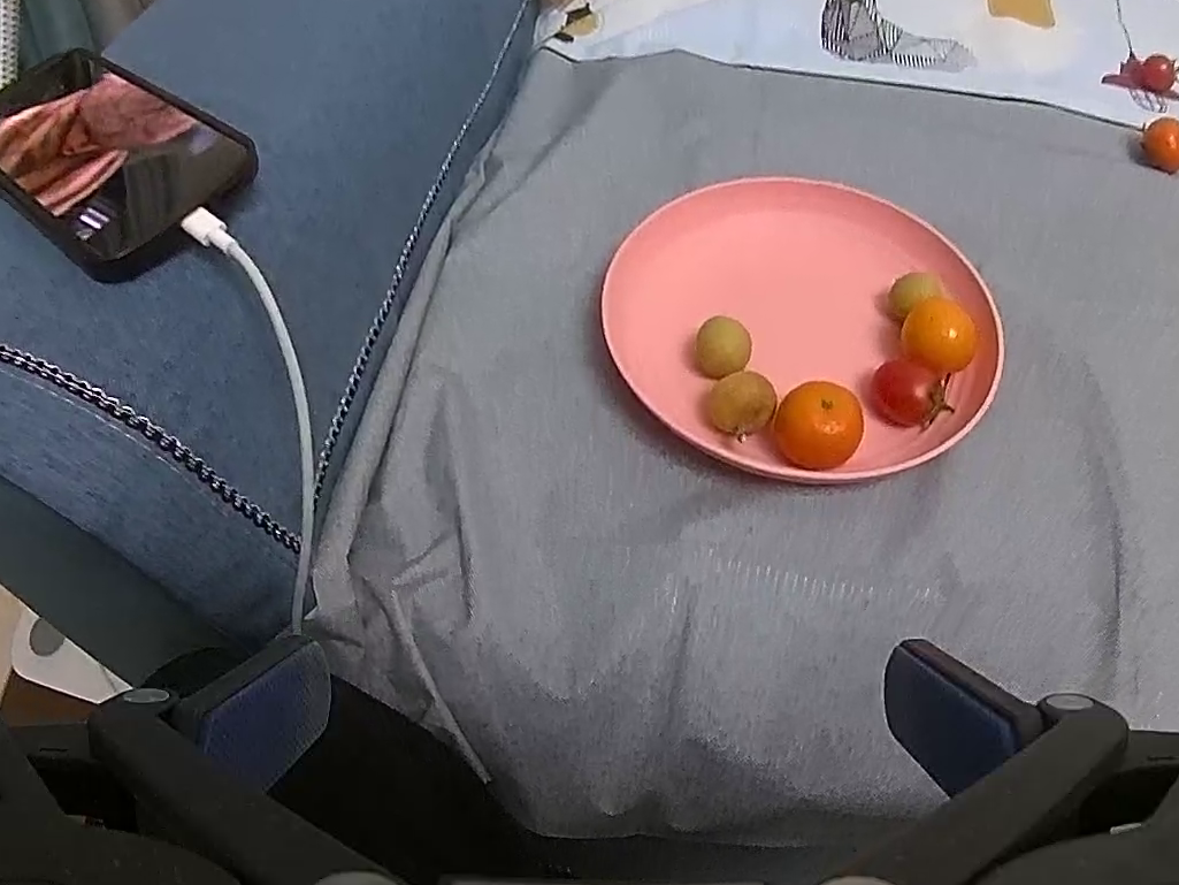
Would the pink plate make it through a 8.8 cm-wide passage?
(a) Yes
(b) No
b
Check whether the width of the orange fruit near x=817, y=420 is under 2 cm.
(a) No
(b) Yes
a
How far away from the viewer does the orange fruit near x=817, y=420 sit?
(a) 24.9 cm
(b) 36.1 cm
b
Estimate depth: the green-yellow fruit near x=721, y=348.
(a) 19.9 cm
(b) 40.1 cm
b
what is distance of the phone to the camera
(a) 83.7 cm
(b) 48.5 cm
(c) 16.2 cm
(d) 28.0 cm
d
